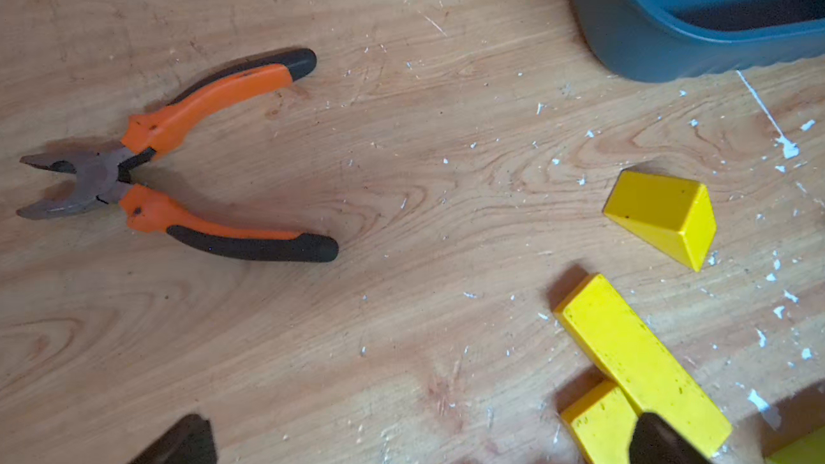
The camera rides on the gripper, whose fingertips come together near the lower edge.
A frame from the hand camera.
forward gap from the gripper tips along the tool axis to the orange-handled pliers near x=155, y=133 - 146 mm
finger-to-yellow block near x=661, y=208 gap - 182 mm
jaw alignment to the orange-handled pliers near x=155, y=133 - 135 mm to the left, 14 mm up
